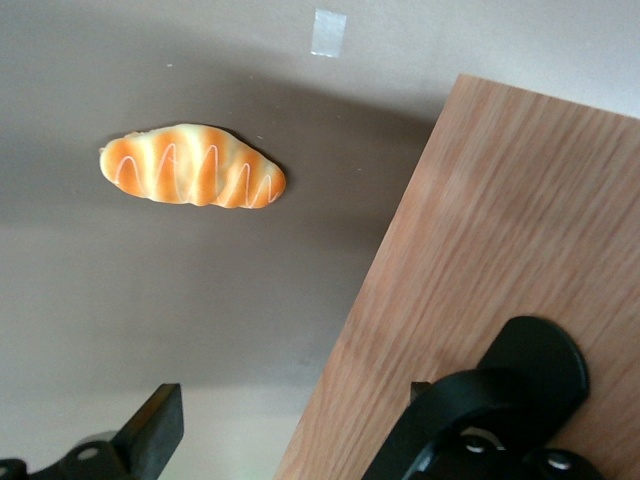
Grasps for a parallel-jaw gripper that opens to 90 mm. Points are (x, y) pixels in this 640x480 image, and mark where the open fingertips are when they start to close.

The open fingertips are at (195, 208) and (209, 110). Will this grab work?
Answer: Yes

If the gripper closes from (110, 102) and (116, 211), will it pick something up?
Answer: No

